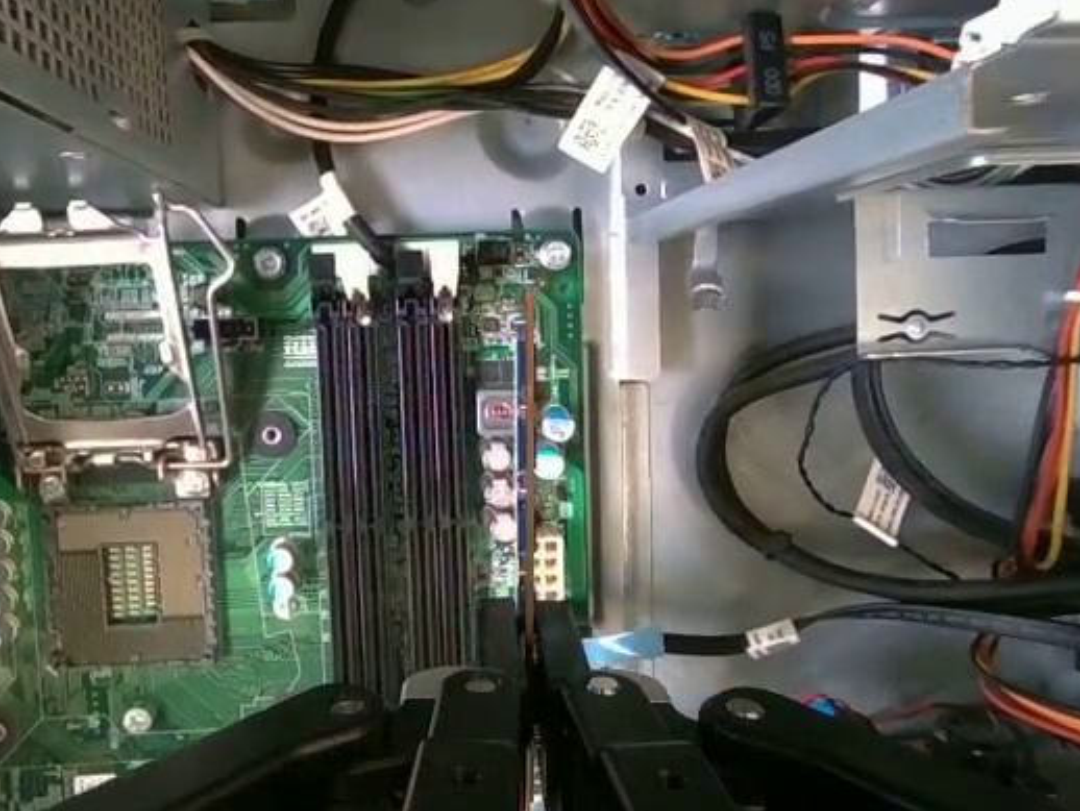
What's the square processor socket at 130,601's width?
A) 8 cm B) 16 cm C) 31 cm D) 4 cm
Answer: D
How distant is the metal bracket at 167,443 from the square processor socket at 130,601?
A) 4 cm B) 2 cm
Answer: A
